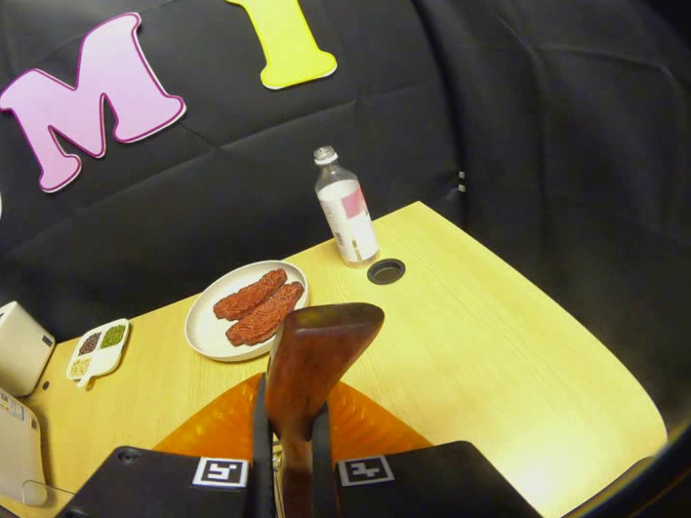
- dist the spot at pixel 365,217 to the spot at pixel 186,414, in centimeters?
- 40.0 centimeters
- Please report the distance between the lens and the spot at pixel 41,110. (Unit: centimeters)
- 31.2 centimeters
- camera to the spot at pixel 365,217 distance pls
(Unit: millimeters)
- 456 millimeters
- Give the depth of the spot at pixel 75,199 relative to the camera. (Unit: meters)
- 0.443 meters
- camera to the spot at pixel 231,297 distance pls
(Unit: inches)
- 19.4 inches
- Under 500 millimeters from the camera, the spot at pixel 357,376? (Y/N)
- Y
